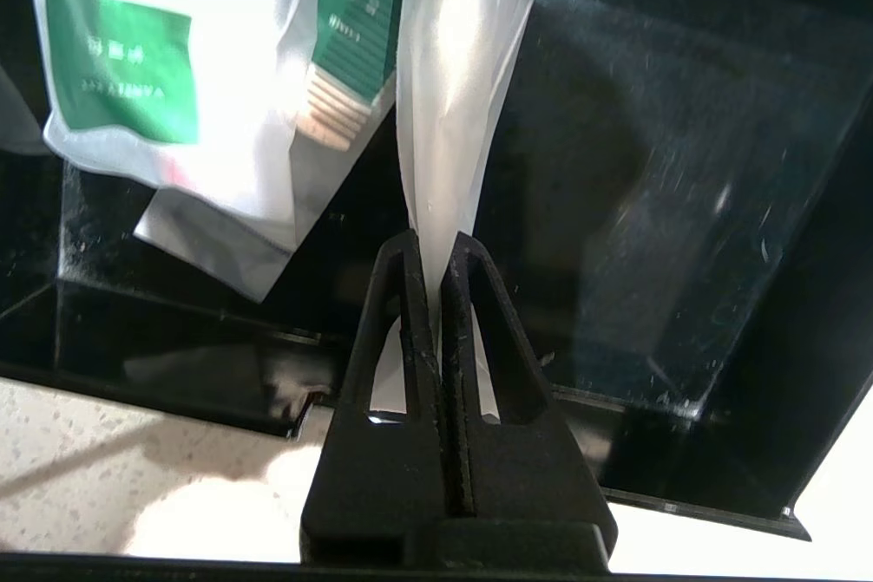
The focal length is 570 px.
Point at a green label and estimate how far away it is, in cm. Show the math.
Location: (123, 77)
Edges: (51, 62), (189, 62)
Span in pixels = 189 - 51 = 138 px
True span: about 2.6 cm
Depth = focal length * true span / span in pixels = 570 * 2.6 / 138 = 10.7 cm
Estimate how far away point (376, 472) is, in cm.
7.5
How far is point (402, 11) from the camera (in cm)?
12.7
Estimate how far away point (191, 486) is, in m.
0.203
